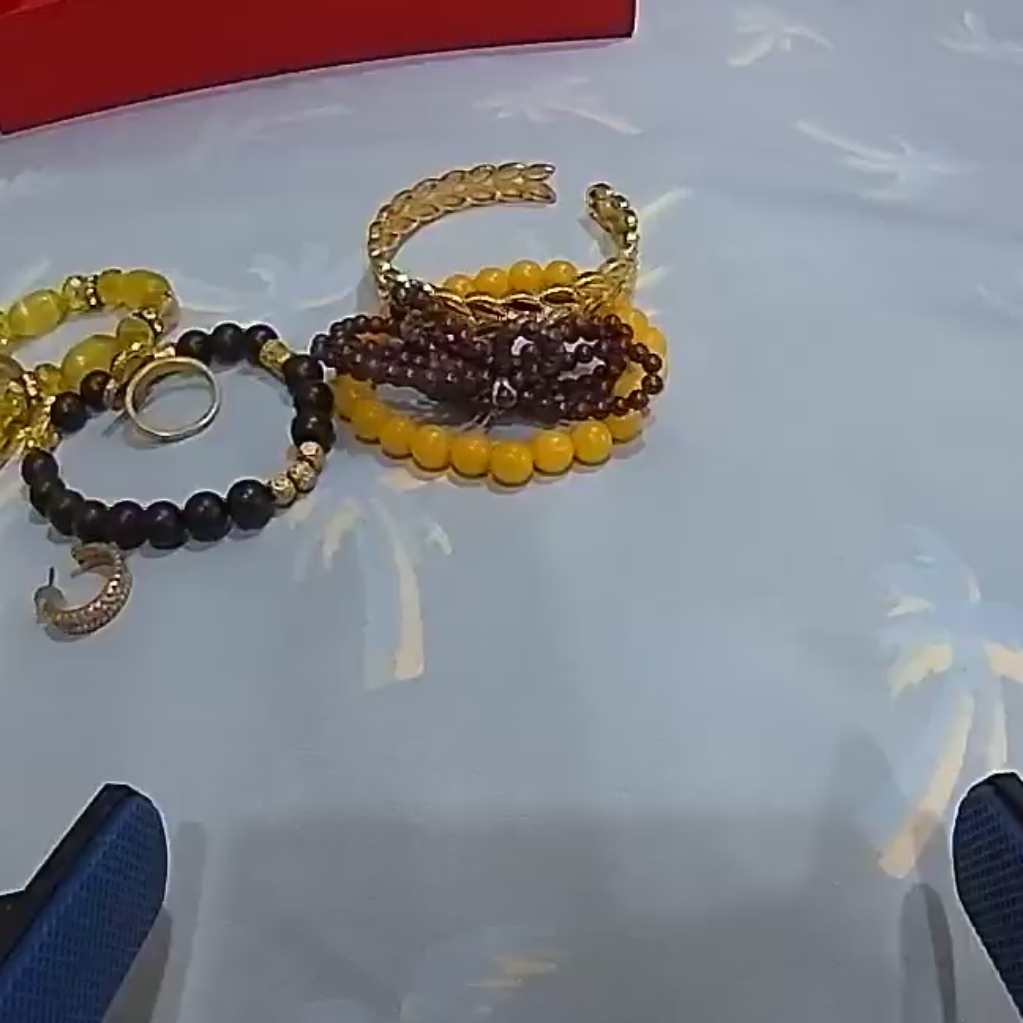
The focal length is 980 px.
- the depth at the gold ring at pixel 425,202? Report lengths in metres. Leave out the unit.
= 0.223
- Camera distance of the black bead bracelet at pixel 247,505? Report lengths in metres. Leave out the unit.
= 0.165
